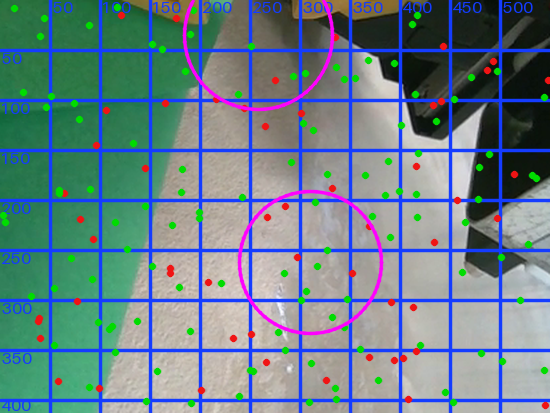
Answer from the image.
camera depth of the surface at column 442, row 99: 16 cm
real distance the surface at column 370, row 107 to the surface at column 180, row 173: 12 cm
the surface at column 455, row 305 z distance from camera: 25 cm
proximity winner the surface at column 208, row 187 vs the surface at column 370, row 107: the surface at column 208, row 187
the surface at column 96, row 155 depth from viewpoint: 8 cm
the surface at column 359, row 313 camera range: 15 cm
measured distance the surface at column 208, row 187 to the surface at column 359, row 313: 7 cm
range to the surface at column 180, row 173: 10 cm
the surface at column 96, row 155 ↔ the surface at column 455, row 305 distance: 21 cm
